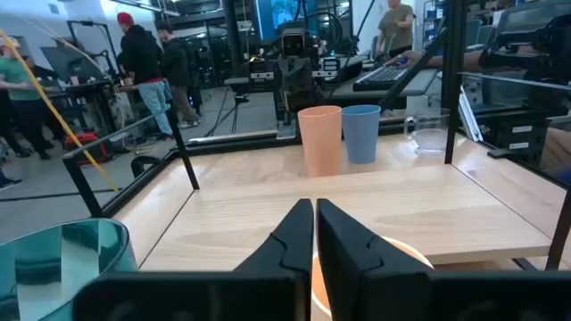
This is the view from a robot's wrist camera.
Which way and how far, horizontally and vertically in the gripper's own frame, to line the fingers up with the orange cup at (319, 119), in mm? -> right by 42 mm and down by 40 mm
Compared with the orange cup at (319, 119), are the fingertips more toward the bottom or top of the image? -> bottom
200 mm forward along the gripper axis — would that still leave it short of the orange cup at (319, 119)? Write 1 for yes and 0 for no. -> 1
